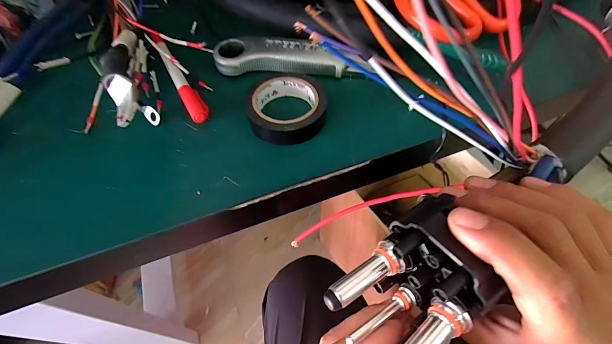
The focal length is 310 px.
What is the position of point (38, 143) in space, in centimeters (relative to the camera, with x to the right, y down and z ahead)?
(-21.4, -2.3, 24.8)

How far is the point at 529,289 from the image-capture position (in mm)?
122

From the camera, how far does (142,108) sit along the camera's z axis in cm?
25.2

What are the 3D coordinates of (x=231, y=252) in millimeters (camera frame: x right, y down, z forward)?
(-255, 273, 1051)

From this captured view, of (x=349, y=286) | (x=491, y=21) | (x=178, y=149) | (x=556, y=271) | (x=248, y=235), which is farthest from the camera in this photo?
(x=248, y=235)

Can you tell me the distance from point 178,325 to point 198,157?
71.6 centimetres

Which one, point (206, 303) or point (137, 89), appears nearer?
point (137, 89)

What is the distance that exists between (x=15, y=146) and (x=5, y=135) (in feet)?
0.053

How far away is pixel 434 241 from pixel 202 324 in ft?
3.178

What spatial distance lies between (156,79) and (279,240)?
85.7cm

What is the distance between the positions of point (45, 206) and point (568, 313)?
1.039 feet

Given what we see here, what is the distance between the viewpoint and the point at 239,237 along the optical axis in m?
1.074

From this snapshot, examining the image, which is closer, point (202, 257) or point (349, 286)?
point (349, 286)

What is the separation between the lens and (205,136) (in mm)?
248

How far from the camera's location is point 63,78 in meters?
0.278

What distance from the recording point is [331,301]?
14.9 centimetres

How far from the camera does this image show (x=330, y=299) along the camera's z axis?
0.490 feet

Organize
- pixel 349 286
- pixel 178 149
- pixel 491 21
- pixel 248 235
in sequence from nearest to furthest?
pixel 349 286 < pixel 178 149 < pixel 491 21 < pixel 248 235

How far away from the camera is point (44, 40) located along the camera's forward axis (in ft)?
0.915

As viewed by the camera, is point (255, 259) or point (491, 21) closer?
point (491, 21)

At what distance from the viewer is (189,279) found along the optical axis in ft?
3.259

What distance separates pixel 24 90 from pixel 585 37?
1.631 feet

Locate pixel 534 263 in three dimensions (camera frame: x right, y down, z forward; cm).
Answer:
(9.0, 3.6, 12.2)
